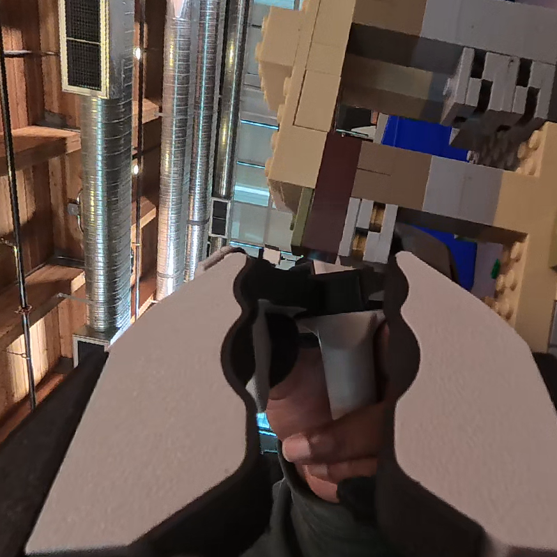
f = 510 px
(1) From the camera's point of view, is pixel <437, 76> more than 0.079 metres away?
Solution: yes
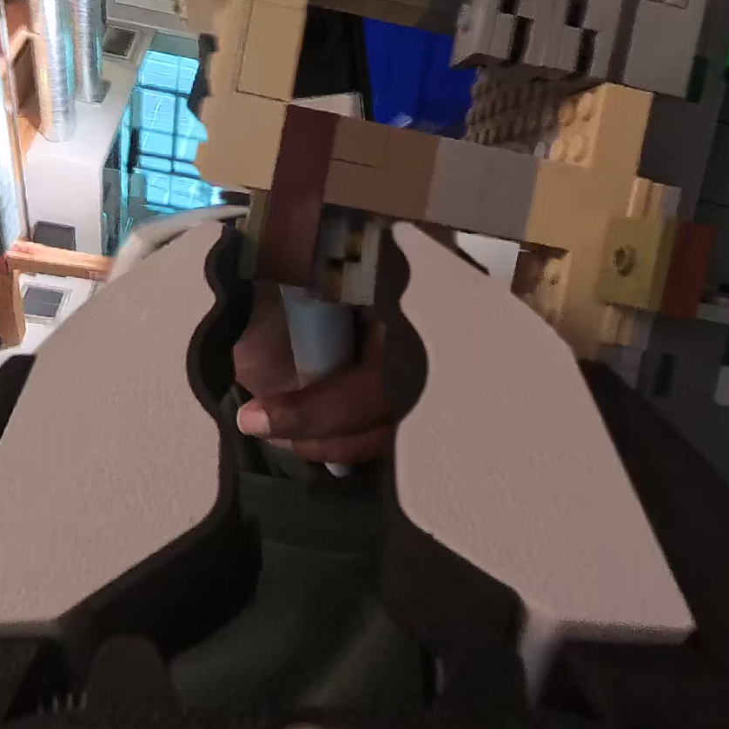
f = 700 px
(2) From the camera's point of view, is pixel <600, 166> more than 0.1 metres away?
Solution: yes
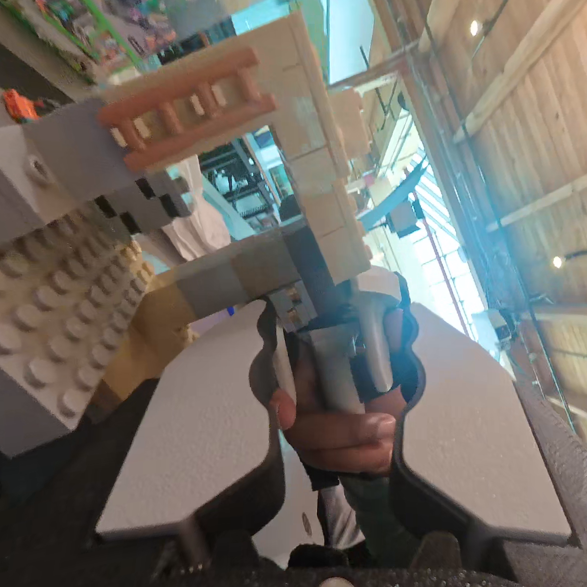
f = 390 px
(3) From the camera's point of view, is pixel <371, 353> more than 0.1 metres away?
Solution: yes
